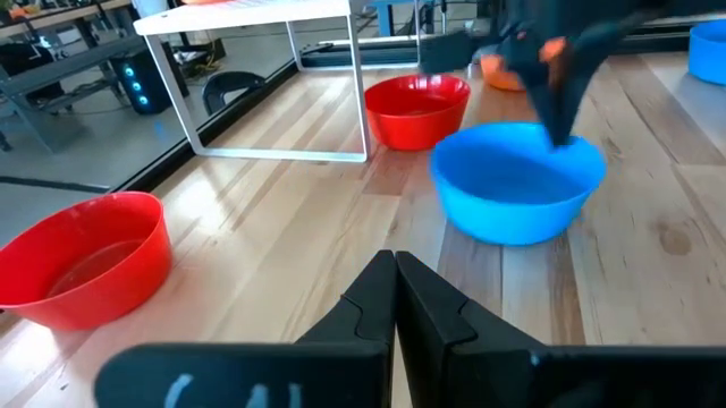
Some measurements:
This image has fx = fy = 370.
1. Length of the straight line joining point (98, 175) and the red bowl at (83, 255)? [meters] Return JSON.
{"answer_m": 2.42}
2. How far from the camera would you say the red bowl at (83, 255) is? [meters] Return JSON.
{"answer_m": 0.31}
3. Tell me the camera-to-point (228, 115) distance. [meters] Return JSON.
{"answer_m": 0.50}
